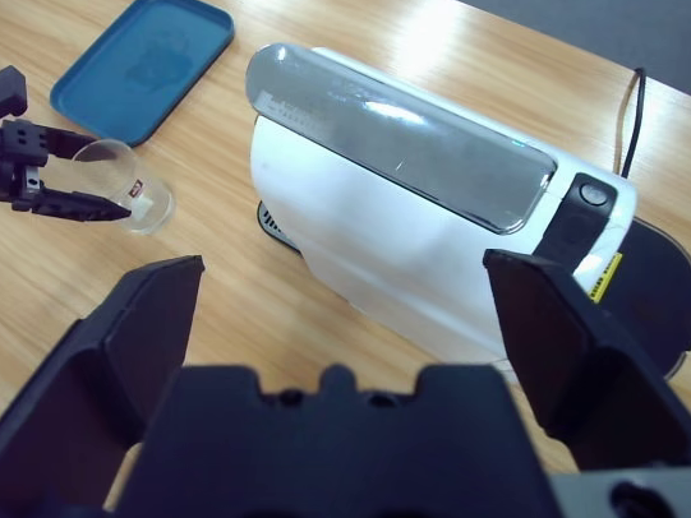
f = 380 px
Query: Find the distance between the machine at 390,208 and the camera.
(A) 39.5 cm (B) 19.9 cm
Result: (B)
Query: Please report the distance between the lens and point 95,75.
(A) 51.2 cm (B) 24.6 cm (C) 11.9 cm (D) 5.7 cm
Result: (A)
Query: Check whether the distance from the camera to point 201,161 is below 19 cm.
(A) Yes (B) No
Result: (B)
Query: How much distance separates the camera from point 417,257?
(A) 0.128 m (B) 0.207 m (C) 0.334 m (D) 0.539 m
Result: (B)
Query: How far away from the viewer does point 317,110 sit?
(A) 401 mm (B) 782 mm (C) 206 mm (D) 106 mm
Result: (C)
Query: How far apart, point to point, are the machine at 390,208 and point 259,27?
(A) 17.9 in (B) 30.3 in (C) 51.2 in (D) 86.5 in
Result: (A)
